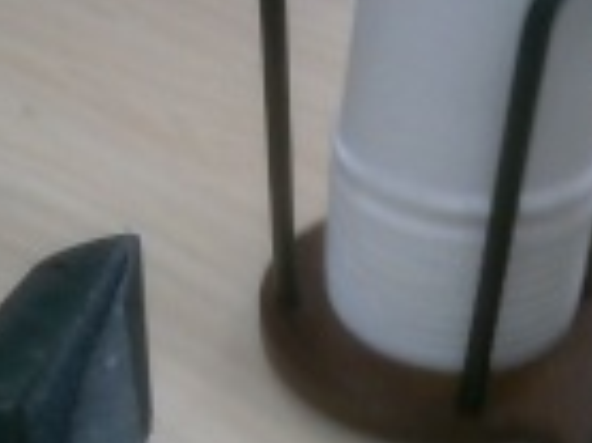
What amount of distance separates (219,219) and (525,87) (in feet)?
0.534

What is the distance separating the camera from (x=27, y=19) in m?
0.472

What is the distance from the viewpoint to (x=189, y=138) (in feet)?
1.236

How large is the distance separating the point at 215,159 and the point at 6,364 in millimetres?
292

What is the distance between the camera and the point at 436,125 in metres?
0.217

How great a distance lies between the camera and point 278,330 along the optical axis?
267 millimetres

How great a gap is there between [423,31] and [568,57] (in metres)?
0.034

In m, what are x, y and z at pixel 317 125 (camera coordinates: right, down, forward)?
(0.009, -0.040, 0.385)

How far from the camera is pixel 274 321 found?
0.270 m

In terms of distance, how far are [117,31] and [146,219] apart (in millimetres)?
163

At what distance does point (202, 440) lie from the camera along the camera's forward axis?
248 millimetres

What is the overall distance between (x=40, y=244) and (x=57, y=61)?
143 mm

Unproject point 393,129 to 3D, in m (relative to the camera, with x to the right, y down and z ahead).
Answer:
(0.024, -0.022, 0.225)

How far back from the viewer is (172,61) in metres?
0.434

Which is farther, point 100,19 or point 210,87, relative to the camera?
point 100,19

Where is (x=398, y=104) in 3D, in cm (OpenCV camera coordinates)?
(2.5, -2.8, 22.2)

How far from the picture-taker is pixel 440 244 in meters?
0.230

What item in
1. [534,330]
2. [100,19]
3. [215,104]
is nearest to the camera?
[534,330]

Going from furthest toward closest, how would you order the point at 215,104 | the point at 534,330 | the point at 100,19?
the point at 100,19, the point at 215,104, the point at 534,330

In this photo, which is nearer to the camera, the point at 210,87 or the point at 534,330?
the point at 534,330

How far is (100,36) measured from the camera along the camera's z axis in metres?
0.457

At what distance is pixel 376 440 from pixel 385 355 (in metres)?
0.024
